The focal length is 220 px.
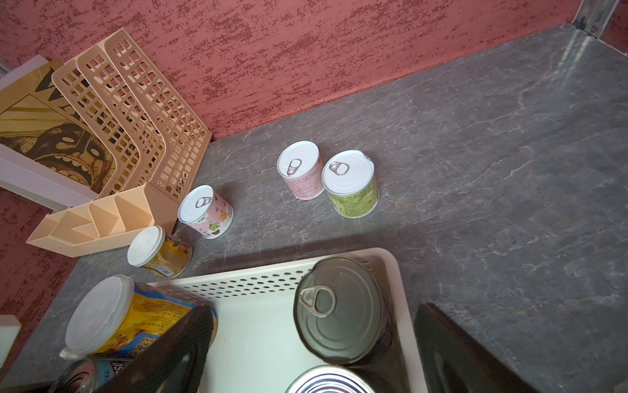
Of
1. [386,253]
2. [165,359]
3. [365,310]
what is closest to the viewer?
[165,359]

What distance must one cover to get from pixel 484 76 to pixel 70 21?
82.7 cm

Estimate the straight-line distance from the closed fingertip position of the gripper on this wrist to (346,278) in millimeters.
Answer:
98

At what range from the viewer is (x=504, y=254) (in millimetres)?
247

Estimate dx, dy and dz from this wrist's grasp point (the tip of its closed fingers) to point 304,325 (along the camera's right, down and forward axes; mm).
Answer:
(-5, 50, 84)

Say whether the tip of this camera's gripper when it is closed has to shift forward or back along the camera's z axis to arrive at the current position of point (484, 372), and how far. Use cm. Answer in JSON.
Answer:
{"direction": "back", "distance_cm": 3.4}

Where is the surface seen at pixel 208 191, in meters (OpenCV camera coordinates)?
(-0.188, -0.003, 0.409)

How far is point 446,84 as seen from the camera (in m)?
0.42

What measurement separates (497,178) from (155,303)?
445 mm

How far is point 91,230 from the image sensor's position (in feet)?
1.68

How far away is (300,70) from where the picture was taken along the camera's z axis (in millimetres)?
514

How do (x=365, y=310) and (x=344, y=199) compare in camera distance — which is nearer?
(x=365, y=310)

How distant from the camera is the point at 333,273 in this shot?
0.631ft

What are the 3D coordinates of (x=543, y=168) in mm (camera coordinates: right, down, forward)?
(300, -29, 282)

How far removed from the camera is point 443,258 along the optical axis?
0.875ft

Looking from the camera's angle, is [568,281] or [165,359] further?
[568,281]

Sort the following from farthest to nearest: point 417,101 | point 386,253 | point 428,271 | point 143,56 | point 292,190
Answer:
point 143,56 → point 417,101 → point 292,190 → point 428,271 → point 386,253

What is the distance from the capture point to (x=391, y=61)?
494 millimetres

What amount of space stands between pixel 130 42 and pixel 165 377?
62.8 cm

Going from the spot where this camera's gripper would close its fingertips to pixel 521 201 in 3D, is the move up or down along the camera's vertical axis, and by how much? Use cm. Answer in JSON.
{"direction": "up", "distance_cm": 4.1}

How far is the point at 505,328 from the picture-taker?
0.704ft

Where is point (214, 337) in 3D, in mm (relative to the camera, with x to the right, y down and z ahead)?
(-135, 190, 309)

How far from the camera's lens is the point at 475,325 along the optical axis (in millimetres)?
224

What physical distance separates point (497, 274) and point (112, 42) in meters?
0.73

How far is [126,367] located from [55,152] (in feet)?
2.11

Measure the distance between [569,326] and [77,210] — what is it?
2.713 feet

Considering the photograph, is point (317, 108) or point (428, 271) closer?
point (428, 271)
